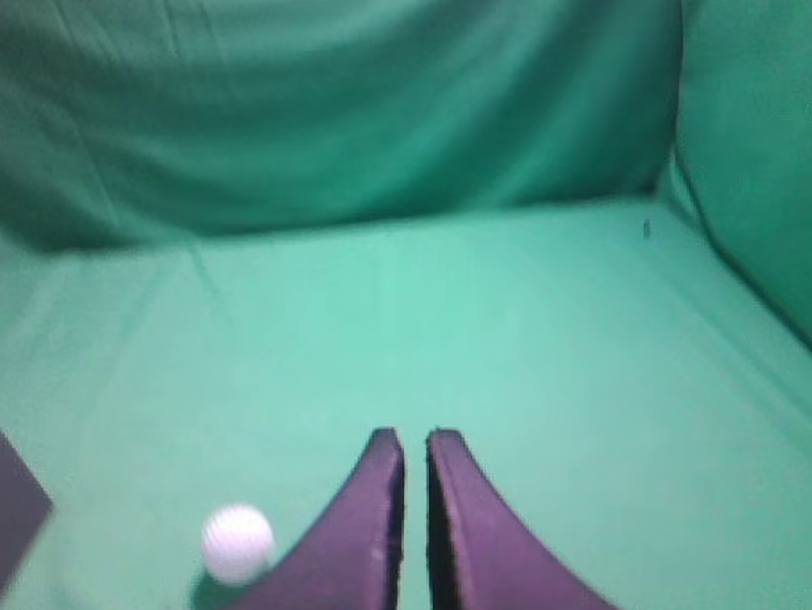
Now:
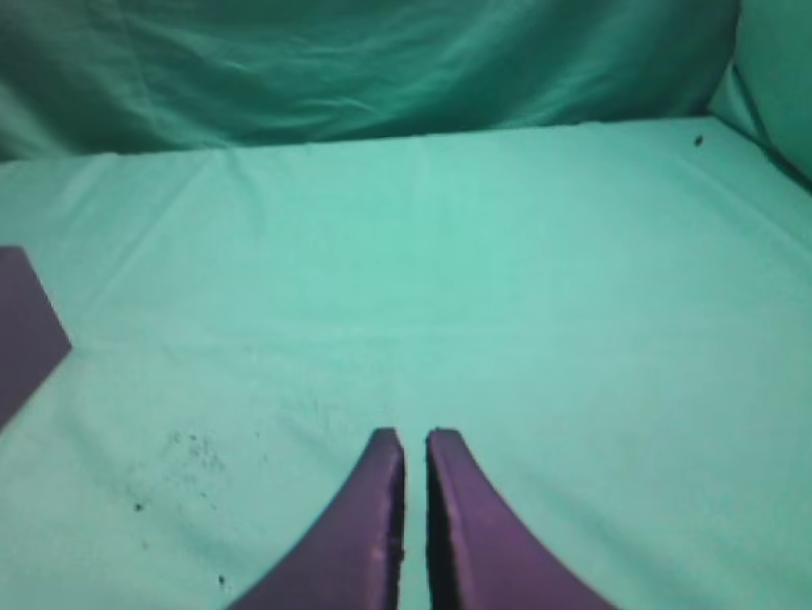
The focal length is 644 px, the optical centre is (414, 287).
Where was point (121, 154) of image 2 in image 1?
[85, 255]
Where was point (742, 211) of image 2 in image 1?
[692, 311]
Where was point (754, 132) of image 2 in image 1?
[699, 219]
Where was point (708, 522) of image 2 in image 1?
out of view
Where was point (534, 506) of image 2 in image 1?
out of view
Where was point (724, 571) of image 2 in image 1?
out of view
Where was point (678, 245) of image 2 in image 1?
[634, 353]
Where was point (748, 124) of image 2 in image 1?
[690, 210]
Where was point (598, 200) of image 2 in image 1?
[557, 299]
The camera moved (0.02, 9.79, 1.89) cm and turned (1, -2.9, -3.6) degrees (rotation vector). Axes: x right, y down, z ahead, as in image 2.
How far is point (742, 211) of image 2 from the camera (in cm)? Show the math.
Match in image 1: (692, 311)
Lens distortion: small
Without the rotation = (692, 311) rotated by (-1, 2.9, 3.6) degrees = (729, 342)
Disparity in y = 342 - 211 = 131 px
Pixels from centre = 342 - 287 = 55 px
Depth = (focal length * move down - pixels from centre * move ahead) / disparity = (644 * 9.79 - 55 * 1.89) / 131 = (6304.76 - 103.95) / 131 = 6200.81 / 131 = 47.3 cm
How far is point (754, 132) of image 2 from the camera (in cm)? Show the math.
Match in image 1: (699, 219)
Lens distortion: small
Without the rotation = (699, 219) rotated by (-1, 2.9, 3.6) degrees = (742, 248)
Disparity in y = 248 - 132 = 116 px
Pixels from centre = 248 - 287 = -39 px
Depth = (focal length * move down - pixels from centre * move ahead) / disparity = (644 * 9.79 - (-39) * 1.89) / 116 = (6304.76 - (-73.71)) / 116 = 6378.47 / 116 = 55.0 cm
